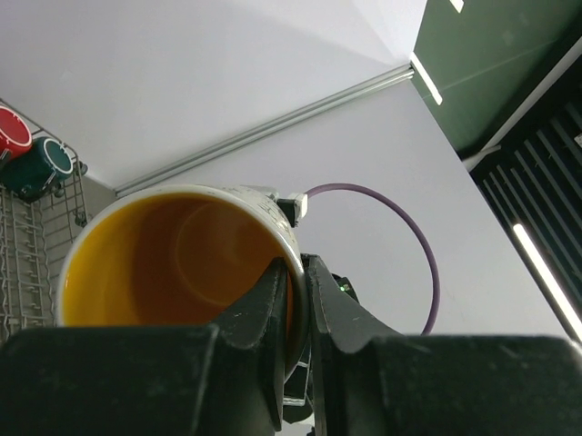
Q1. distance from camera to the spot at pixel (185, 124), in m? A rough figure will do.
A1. 0.91 metres

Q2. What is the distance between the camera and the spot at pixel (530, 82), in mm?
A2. 1976 millimetres

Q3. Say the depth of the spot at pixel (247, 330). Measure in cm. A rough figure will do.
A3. 8 centimetres

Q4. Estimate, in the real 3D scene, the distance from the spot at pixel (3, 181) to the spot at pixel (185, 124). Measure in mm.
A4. 414 millimetres

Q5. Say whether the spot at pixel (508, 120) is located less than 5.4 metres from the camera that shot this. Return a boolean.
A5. true

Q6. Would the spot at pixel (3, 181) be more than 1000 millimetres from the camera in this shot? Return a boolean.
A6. false

